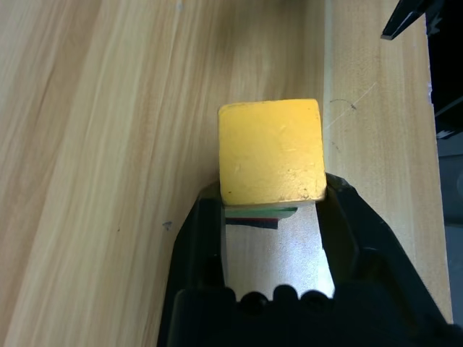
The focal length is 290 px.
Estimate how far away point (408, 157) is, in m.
0.23
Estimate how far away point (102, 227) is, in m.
0.23
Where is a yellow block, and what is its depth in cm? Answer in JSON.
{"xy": [270, 155], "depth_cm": 10.9}
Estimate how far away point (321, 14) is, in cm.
27.1
